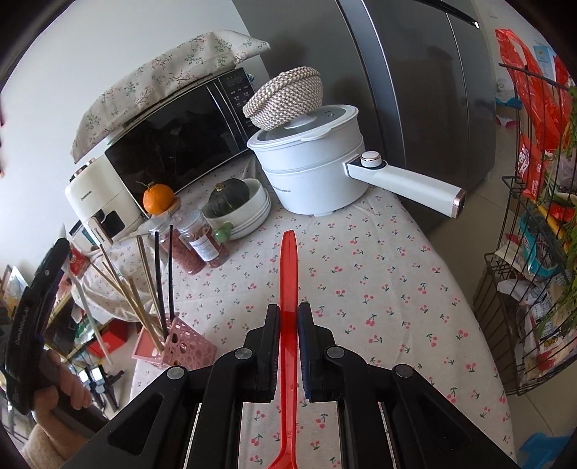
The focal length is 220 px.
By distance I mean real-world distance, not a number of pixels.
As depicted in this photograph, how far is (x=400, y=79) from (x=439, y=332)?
18.63 inches

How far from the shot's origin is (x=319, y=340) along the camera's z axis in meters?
0.084

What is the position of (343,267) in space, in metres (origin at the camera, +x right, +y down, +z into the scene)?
(0.085, 0.022, 0.348)

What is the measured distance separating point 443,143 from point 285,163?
0.477 m

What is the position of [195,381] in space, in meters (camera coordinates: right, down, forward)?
(-0.033, 0.045, 0.064)

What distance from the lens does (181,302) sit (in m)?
0.422

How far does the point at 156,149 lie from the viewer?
470mm

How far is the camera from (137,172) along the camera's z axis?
47.5 centimetres

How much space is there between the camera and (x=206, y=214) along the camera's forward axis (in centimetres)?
48.1

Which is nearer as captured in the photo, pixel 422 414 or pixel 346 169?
pixel 422 414

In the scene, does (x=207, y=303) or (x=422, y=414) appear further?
(x=207, y=303)

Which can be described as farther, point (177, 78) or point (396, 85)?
point (177, 78)

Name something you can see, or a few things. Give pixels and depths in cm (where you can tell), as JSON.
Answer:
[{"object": "red spoon", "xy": [288, 274], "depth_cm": 12.0}, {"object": "pink holder", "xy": [180, 344], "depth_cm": 25.3}, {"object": "cherry-print tablecloth", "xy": [379, 281], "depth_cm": 30.5}, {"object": "white pot", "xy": [309, 173], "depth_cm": 36.9}, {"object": "wire rack", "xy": [533, 252]}, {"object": "dark squash", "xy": [230, 196], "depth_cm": 45.9}]

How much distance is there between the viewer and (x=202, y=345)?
29.5 centimetres

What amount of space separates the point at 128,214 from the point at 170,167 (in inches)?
9.31

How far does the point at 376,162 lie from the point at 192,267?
16.60 inches

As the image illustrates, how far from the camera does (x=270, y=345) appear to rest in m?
0.083

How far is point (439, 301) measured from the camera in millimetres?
242
